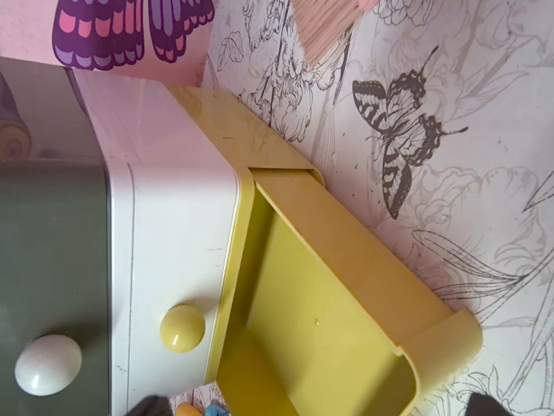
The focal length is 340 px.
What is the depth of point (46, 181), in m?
0.158
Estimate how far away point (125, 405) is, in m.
0.243
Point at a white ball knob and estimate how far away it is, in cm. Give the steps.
Pixel: (49, 362)
Edges: (28, 345), (68, 384)
Span in the image = √((68 − 28)² + (384 − 345)²) = 56 px
True span ≈ 2.8 cm
Depth = focal length × true span ÷ span in the image = 340 × 2.8 ÷ 56 = 17.0 cm
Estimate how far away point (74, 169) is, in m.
0.167
